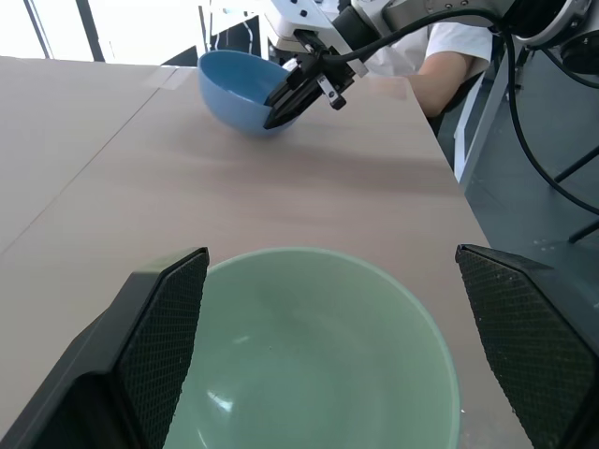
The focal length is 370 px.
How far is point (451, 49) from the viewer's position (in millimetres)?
783

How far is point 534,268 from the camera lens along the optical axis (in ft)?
0.243

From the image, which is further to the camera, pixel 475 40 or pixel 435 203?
pixel 475 40

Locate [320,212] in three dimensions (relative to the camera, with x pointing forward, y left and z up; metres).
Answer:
(0.339, -0.019, 0.012)

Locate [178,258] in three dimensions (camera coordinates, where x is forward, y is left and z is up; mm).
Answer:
(87, 29, -8)

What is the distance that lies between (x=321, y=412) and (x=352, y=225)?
0.169 meters

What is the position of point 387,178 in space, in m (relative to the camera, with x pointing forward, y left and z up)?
(0.385, -0.091, 0.050)

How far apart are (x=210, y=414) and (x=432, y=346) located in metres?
0.118

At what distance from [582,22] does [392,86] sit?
13.68 inches

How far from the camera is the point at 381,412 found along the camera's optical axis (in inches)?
7.37

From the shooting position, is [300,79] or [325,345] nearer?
[325,345]

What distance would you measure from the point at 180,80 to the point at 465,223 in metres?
0.487

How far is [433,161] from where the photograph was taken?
41.5cm

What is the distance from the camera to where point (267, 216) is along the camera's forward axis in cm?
33.2

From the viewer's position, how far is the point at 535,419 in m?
0.069

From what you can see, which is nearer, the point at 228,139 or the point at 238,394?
the point at 238,394

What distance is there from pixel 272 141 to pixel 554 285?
0.387 metres

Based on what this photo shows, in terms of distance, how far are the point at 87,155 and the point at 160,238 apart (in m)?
0.180

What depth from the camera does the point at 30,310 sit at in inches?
9.96

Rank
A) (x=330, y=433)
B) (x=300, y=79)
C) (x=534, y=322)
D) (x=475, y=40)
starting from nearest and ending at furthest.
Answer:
(x=534, y=322) → (x=330, y=433) → (x=300, y=79) → (x=475, y=40)

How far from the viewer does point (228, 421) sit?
0.623ft

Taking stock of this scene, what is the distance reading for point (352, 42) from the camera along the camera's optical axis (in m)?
0.331

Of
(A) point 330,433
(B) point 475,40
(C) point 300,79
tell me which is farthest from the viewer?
(B) point 475,40
